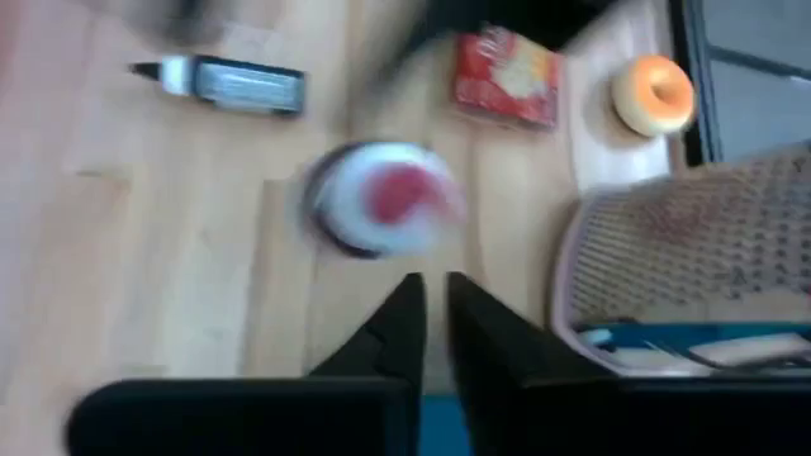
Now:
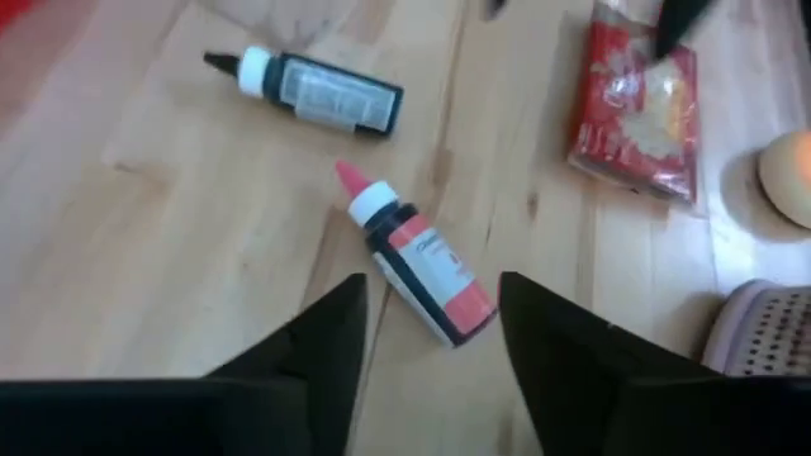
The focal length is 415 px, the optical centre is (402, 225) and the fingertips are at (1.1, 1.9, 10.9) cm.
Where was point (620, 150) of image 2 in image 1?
[492, 95]
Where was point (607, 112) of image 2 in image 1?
[480, 63]
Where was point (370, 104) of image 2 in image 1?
[279, 90]
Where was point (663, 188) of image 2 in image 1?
[530, 121]
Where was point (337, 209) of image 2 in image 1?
[268, 180]
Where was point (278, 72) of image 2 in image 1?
[194, 74]
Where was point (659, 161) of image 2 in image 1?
[525, 100]
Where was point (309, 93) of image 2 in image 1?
[224, 88]
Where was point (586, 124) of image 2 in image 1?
[462, 78]
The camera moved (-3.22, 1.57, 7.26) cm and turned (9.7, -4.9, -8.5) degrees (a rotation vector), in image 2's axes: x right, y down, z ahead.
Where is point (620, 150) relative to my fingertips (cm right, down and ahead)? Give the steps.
In image 1: (492, 95)
Lens distortion: small
Corrected for the turn = (492, 95) rotated by (-9.7, 4.9, 8.5) degrees = (539, 184)
Parallax in x = 539 - 620 = -81 px
Pixels from centre = 539 - 402 = 137 px
Depth = (focal length * move right - pixels from centre * move ahead) / parallax = (415 * (-3.22) - 137 * 7.26) / (-81) = (-1336.3 - 994.62) / (-81) = -2330.92 / (-81) = 28.8 cm
Right of the camera = (x - centre x) * depth / focal length = (620 - 402) * 28.8 / 415 = 15.1 cm
Down from the camera = (y - centre y) * depth / focal length = (150 - 225) * 28.8 / 415 = -5.2 cm
Offset = (right, down, depth) - fingertips = (15.1, -5.2, 28.8) - (1.1, 1.9, 10.9) = (14.0, -7.1, 17.9) cm
Between the fingers? no
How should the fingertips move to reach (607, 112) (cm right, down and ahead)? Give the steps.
In image 1: (480, 63)
Lens distortion: small
Corrected for the turn = (480, 63) rotated by (-9.7, 4.9, 8.5) degrees = (530, 152)
Parallax in x = 530 - 607 = -77 px
Pixels from centre = 530 - 402 = 128 px
Depth = (focal length * move right - pixels from centre * move ahead) / parallax = (415 * (-3.22) - 128 * 7.26) / (-77) = (-1336.3 - 929.28) / (-77) = -2265.58 / (-77) = 29.4 cm
Right of the camera = (x - centre x) * depth / focal length = (607 - 402) * 29.4 / 415 = 14.5 cm
Down from the camera = (y - centre y) * depth / focal length = (112 - 225) * 29.4 / 415 = -8.0 cm
Offset = (right, down, depth) - fingertips = (14.5, -8.0, 29.4) - (1.1, 1.9, 10.9) = (13.4, -9.9, 18.5) cm
Between the fingers? no
